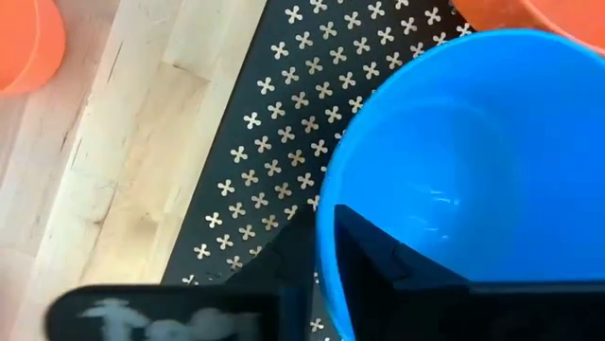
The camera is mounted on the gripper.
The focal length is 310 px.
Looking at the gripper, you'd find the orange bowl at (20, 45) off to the left in this shot.
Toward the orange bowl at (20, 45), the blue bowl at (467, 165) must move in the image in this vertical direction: up.
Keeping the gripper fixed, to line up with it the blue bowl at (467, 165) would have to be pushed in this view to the left.
